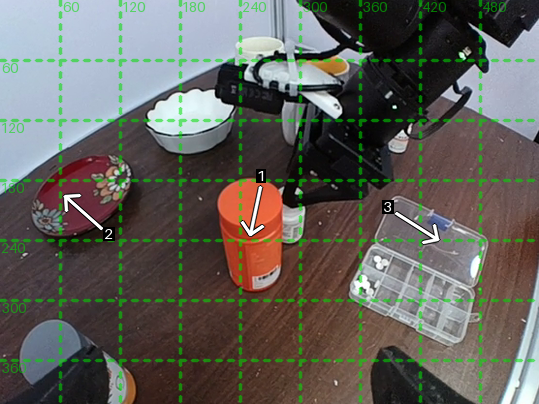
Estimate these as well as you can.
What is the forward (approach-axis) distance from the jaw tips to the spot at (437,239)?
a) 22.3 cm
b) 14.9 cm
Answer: a
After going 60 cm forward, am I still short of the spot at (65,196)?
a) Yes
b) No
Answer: b
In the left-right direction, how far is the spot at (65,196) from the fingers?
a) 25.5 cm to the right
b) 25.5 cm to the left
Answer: b
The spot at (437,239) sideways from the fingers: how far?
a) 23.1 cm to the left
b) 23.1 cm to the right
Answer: b
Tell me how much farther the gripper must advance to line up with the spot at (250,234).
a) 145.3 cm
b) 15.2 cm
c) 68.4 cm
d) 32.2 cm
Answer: b
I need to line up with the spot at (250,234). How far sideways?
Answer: 0.7 cm to the right
